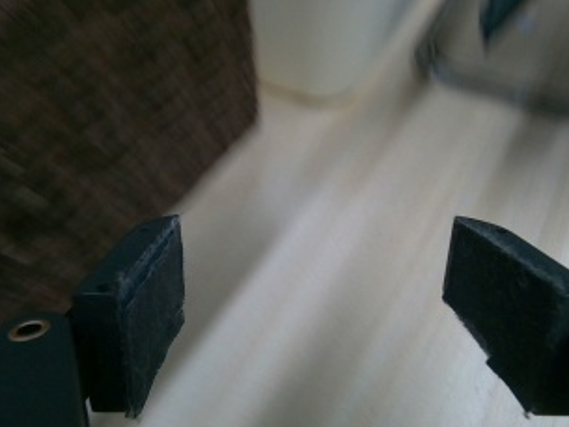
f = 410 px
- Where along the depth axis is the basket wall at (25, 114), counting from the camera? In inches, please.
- 4.2 inches
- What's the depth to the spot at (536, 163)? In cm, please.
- 21.0 centimeters
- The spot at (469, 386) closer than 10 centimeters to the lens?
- no
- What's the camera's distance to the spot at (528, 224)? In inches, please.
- 7.5 inches
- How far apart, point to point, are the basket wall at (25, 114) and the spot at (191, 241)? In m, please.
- 0.095 meters
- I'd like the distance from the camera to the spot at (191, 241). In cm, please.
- 18.9 centimeters
